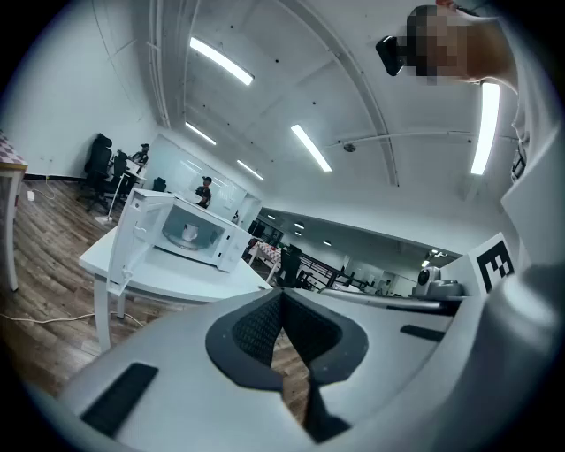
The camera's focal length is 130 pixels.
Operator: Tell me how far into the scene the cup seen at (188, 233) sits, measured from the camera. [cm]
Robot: 63.6
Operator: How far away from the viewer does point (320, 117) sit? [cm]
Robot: 230.0
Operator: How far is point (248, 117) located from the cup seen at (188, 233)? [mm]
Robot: 4091
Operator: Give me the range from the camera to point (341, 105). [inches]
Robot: 72.1
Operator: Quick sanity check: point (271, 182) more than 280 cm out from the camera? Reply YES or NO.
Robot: YES.
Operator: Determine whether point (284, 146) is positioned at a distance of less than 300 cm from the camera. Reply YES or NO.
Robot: NO.
